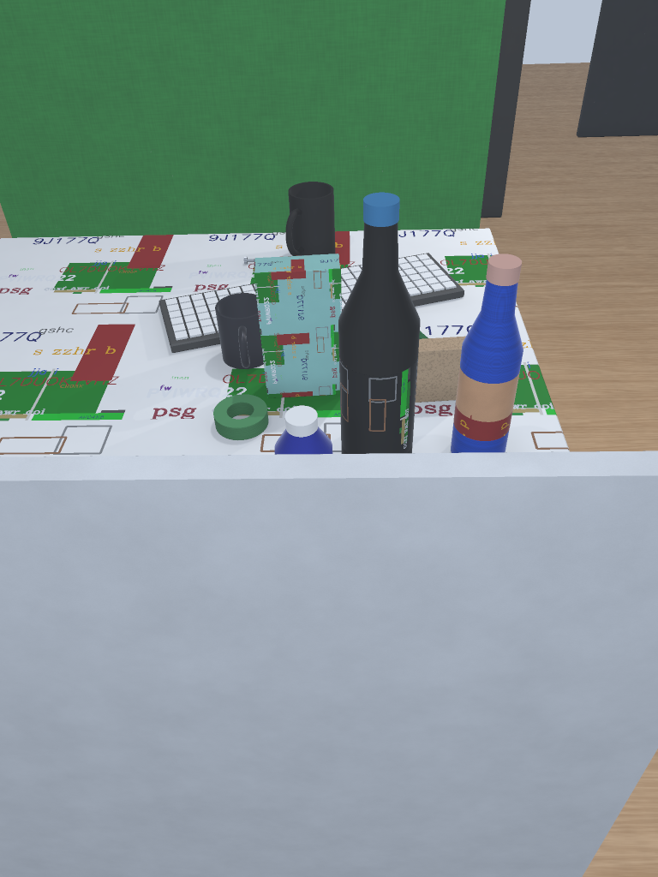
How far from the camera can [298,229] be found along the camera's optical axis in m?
1.102

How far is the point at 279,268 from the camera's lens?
0.768 metres

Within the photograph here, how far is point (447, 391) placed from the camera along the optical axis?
850 millimetres

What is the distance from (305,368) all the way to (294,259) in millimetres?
132

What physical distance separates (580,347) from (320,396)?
1559 millimetres

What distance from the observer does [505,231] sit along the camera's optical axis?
283.2cm

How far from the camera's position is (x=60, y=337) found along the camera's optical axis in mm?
997

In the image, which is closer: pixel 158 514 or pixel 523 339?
pixel 158 514

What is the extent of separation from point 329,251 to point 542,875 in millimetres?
896

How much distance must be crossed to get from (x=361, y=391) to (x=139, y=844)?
0.540 m

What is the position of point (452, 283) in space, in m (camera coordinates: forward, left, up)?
(1.046, -0.184, 0.231)

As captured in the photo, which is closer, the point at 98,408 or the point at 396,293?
the point at 396,293

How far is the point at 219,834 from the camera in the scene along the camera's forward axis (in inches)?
28.73

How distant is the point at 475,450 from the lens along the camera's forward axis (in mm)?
752

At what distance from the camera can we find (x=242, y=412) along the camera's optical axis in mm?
849

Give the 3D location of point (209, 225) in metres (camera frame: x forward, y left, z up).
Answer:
(1.389, 0.236, 0.421)

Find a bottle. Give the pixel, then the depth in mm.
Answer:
(490, 365), 679 mm

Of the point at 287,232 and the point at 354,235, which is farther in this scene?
the point at 354,235
